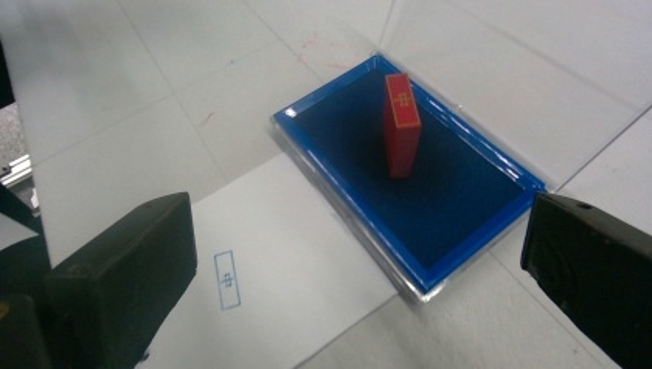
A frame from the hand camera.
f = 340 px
viewer distance to the small red rectangular stamp block seen at (402, 126) = 0.142 m.
point (180, 272) observed depth = 0.083 m.
point (55, 90) z-depth = 0.263 m.
more distant: point (576, 31) or the shallow blue ink pad tray seen at (340, 191) = Point (576, 31).
point (160, 41) z distance from camera = 0.281 m.
distance camera to the white paper sheet seen at (284, 255) = 0.178 m.
farther target (point (424, 135), point (20, 244)) = Point (20, 244).
